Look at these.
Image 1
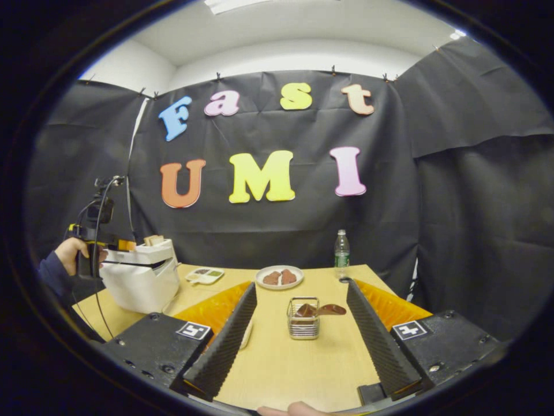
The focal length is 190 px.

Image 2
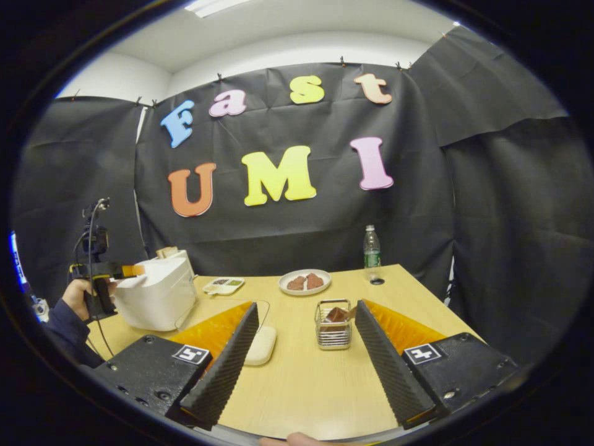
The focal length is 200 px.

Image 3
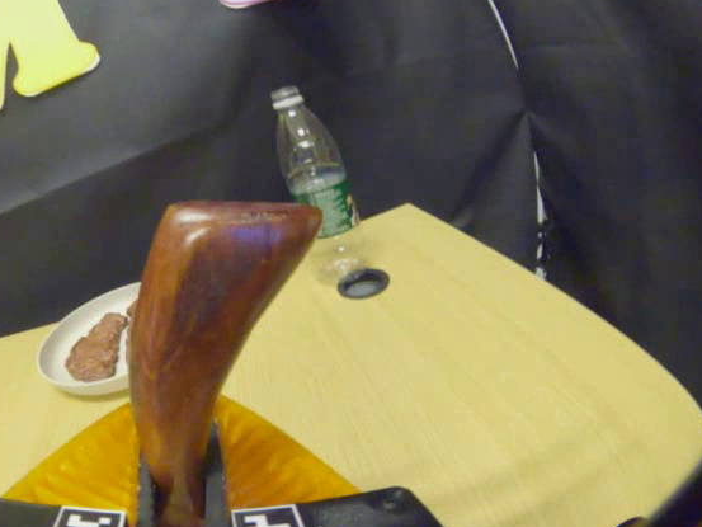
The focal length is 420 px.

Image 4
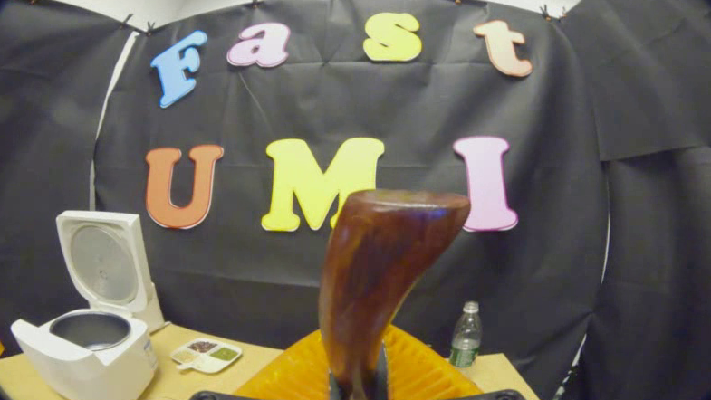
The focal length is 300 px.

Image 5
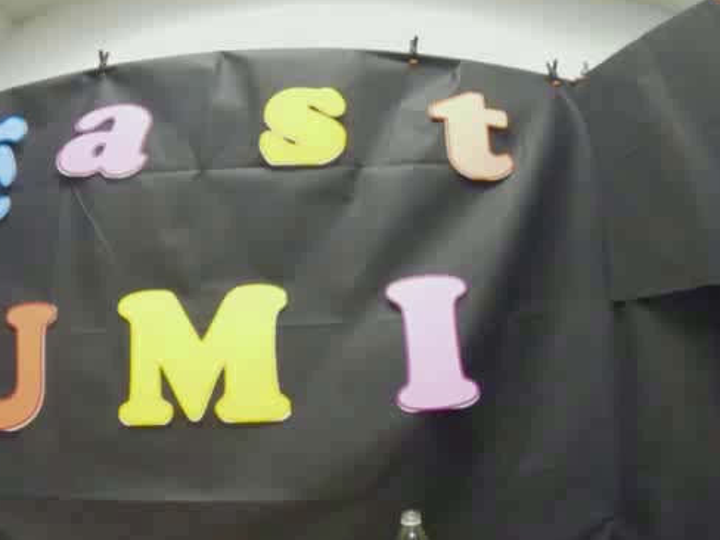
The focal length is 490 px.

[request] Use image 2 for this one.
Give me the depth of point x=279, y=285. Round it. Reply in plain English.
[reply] About 70 centimetres from the camera.
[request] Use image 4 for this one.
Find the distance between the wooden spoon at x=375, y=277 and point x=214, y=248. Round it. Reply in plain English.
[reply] The distance is about 89 centimetres.
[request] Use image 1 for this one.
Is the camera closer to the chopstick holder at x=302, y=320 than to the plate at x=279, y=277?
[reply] yes
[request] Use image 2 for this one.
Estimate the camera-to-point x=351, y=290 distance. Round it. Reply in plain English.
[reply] Somewhere near 64 centimetres.
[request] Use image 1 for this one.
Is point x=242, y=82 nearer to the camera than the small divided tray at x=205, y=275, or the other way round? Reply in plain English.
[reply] The small divided tray at x=205, y=275 is in front.
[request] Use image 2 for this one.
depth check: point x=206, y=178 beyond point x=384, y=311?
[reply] yes
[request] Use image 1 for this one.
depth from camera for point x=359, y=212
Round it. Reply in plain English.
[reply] I'd say 92 centimetres.
